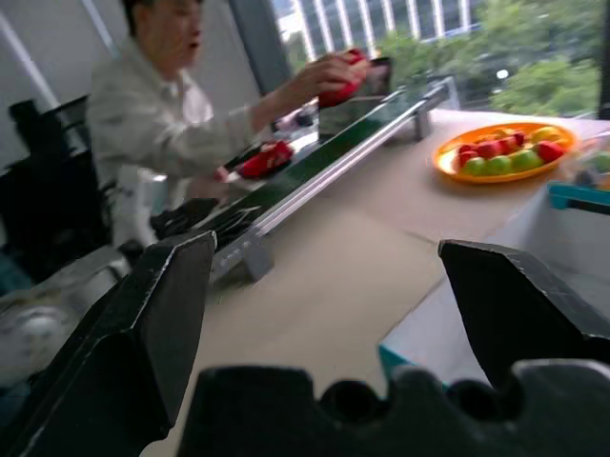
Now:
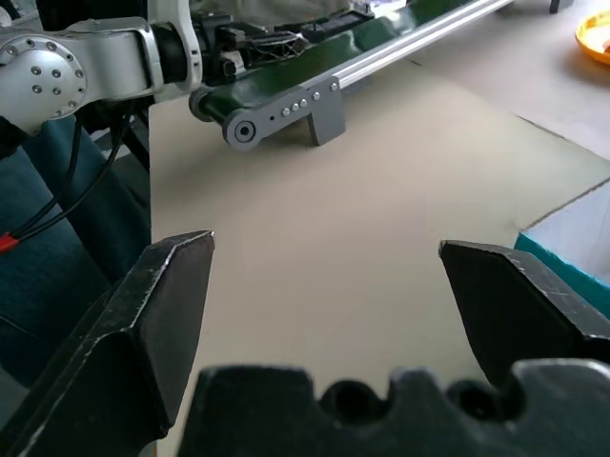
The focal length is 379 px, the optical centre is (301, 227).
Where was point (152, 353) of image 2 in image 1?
on the gripper
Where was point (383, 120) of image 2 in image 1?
[304, 250]
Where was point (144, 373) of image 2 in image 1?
on the gripper
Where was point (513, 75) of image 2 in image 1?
[397, 196]
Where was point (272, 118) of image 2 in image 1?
[212, 270]
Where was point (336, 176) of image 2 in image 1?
[272, 306]
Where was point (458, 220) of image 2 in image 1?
[368, 327]
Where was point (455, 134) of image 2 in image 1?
[359, 253]
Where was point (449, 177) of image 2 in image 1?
[358, 291]
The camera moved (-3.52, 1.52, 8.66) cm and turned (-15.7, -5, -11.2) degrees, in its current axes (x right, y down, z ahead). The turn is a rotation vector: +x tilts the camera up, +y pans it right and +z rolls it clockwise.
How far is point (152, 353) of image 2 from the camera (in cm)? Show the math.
Same point in image 1: it moves with the camera, so can't triangulate
Estimated depth: about 6.2 cm
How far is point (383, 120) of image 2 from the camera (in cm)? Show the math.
Same point in image 1: (304, 250)
Lens distortion: small
With the camera's turn undone = (304, 250) rotated by (15.7, 5, 11.2) degrees = (343, 149)
Shift in x = 343 - 383 = -40 px
Pixels from centre = 343 - 301 = 42 px
Depth = (focal length * move right - pixels from centre * move ahead) / shift = (379 * (-3.52) - 42 * 8.66) / (-40) = (-1334.08 - 363.72) / (-40) = -1697.8 / (-40) = 42.4 cm
